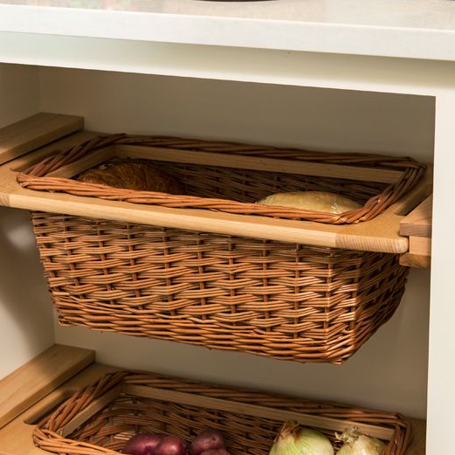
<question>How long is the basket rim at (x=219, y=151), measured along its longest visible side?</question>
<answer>1.3 feet.</answer>
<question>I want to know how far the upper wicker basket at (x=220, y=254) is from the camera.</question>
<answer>5.4 feet.</answer>
